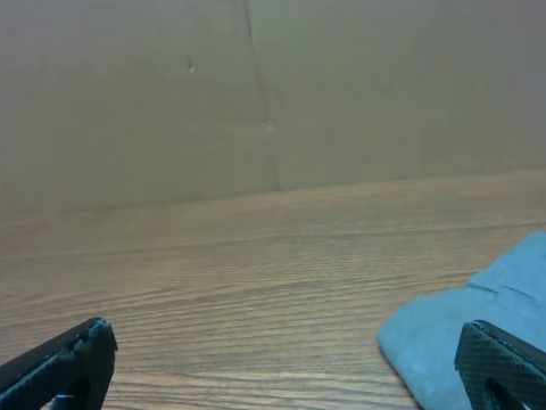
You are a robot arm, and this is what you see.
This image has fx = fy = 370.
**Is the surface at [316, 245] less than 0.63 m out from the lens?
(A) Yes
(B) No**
(A)

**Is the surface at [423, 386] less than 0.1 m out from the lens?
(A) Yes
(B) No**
(B)

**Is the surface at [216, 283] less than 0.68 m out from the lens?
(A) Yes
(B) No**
(A)

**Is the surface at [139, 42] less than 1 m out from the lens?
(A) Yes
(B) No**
(A)

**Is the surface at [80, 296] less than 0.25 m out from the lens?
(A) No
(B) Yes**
(A)

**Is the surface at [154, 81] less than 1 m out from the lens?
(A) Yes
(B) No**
(A)

